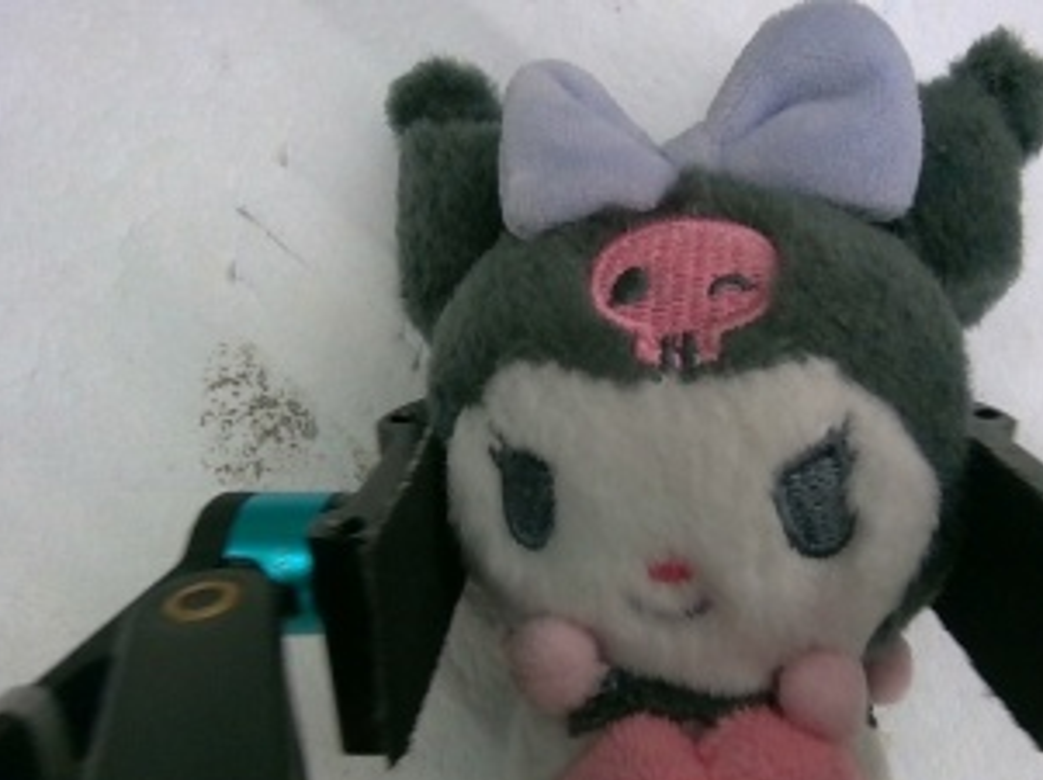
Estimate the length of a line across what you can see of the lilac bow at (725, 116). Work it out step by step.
True size ≈ 4.6 cm
Endpoints: (504, 129), (915, 105)
Size in pixels = √((915 - 504)² + (129 - 105)²) = 412 px
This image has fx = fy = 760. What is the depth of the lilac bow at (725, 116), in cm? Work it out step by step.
Depth = focal length · true size / size in pixels = 760 · 4.6 / 412 = 8.5 cm
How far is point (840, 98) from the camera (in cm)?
8.2
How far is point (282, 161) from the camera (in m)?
0.127
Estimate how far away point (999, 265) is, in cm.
9.2
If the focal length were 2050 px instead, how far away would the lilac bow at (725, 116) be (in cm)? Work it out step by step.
Depth = focal length · true size / size in pixels = 2050 · 4.6 / 412 = 22.9 cm
